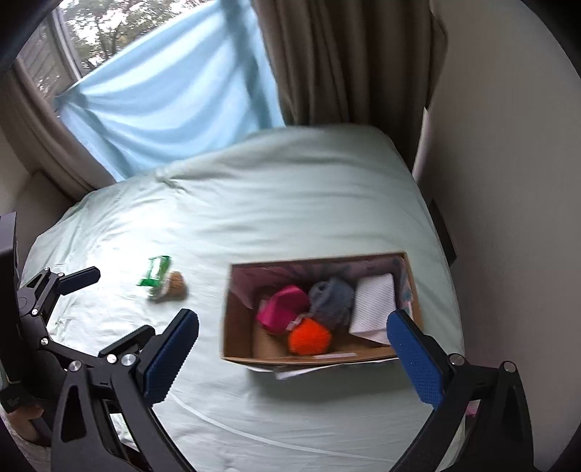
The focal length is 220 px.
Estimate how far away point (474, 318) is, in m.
0.471
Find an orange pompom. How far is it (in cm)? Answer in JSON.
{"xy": [309, 336], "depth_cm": 34.4}
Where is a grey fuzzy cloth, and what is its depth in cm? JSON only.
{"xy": [332, 296], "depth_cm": 35.1}
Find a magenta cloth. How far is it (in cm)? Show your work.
Location: (283, 308)
Endpoints: (263, 328), (302, 289)
Size in the image = √((302 - 263)² + (328 - 289)²) = 55 px
Physical size ≈ 9.5 cm
Distance from the camera = focal length · physical size / size in the image = 220 · 9.5 / 55 = 38.0 cm
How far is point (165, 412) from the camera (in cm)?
33.7
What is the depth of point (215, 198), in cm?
62.6
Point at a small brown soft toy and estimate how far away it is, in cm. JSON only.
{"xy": [176, 285], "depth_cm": 47.3}
